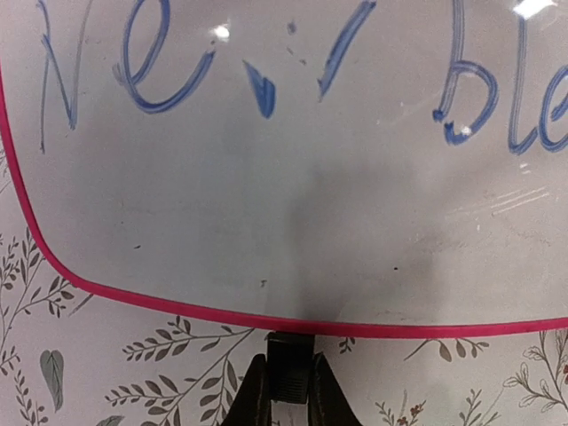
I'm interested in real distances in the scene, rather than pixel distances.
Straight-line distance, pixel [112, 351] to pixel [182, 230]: 7 centimetres.
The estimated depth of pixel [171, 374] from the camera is 10 centimetres.
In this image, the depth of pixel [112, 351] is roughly 11 centimetres.
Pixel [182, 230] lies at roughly 9 centimetres from the camera.
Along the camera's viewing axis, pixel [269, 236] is 9 centimetres out.
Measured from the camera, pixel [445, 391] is 10 centimetres away.
